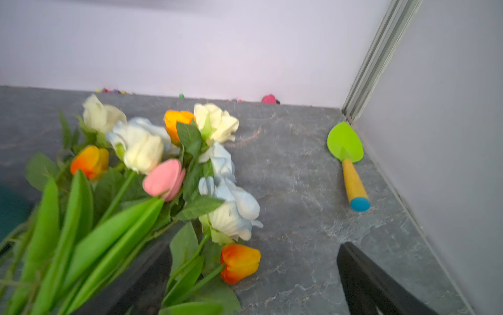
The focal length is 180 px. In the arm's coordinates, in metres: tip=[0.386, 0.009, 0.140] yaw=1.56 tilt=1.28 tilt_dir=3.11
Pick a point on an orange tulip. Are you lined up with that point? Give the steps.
Orange tulip: at (240, 257)
Where the gripper would land if it went straight down: (242, 302)
Offset right in the picture ≈ -0.005 m
Offset up in the picture ≈ 0.029 m
Picture right, in the arm's axes = (cos(yaw), sin(yaw)) = (cos(1.56), sin(1.56)) = (0.011, 1.000)
Picture up, in the arm's axes = (-sin(yaw), cos(yaw)) = (-1.000, 0.011)
Move = offset right · picture right + offset up · picture up = -0.005 · (0.011, 1.000) + 0.029 · (-1.000, 0.011) = (-0.029, -0.005) m
Target = tip + move = (0.386, 0.009) + (-0.029, -0.005) = (0.357, 0.004) m
Length of the move = √((-0.029)² + (-0.005)²) = 0.029 m
Lined up (within 0.02 m)? 0.029 ≥ 0.02, so no
